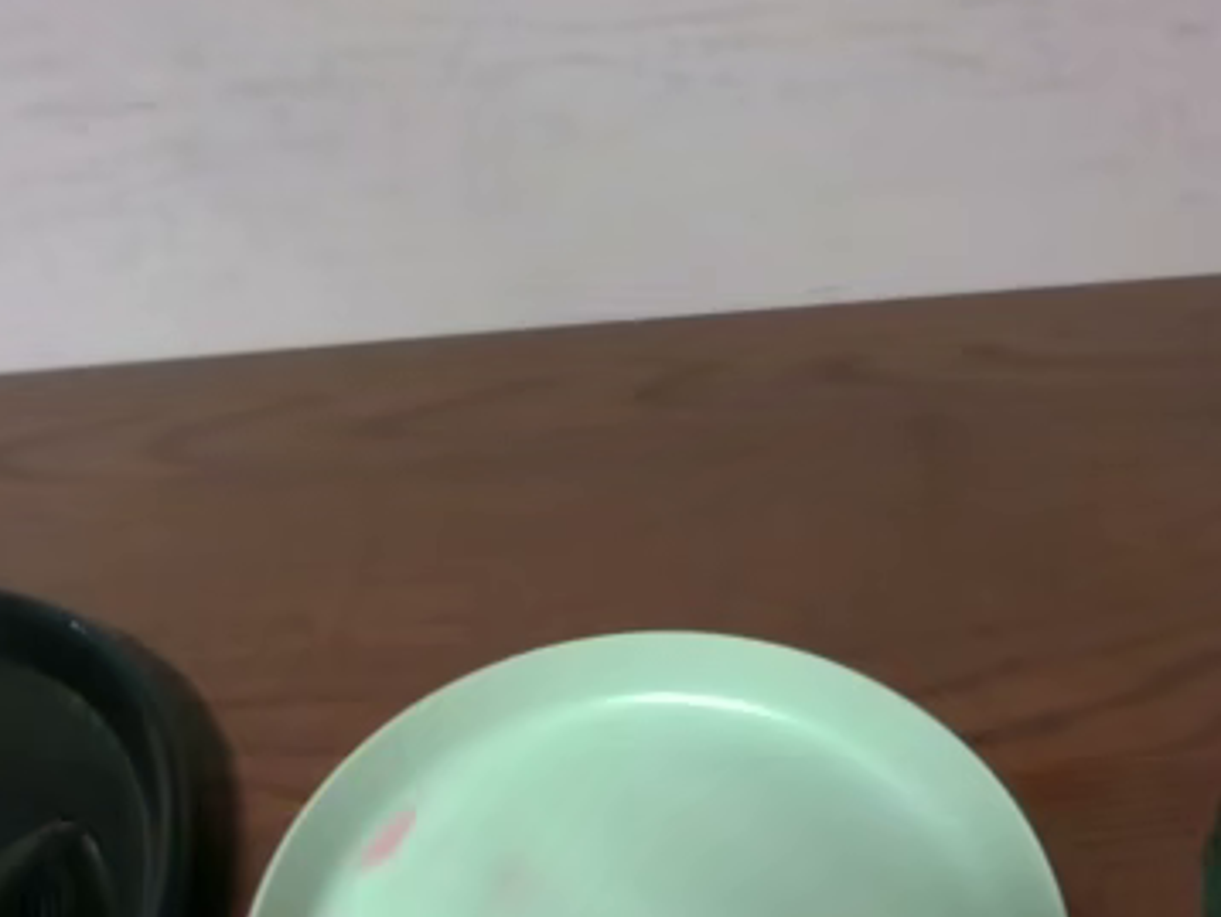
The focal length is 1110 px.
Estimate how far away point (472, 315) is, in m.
0.611
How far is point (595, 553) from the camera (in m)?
0.427
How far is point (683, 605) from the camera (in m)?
0.396
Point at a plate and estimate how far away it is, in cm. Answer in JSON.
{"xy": [659, 884], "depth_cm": 28.5}
